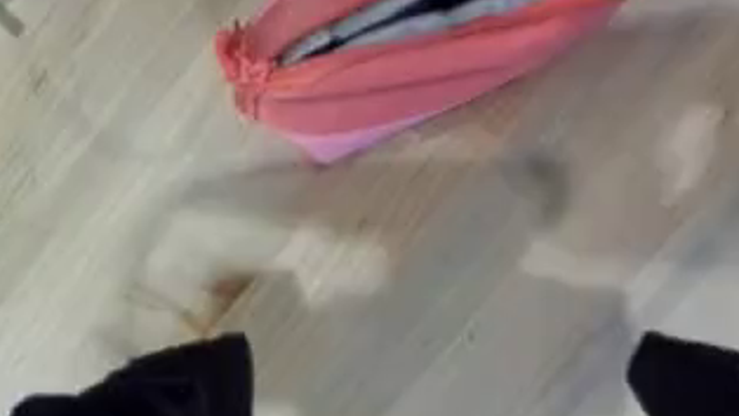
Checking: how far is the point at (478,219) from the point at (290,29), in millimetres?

129 millimetres

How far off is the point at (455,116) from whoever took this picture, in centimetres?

42.0 centimetres

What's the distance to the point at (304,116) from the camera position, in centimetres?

38.5 centimetres

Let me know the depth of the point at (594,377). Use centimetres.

41.4 centimetres

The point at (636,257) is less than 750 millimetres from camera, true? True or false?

True

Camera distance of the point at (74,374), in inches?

16.0 inches

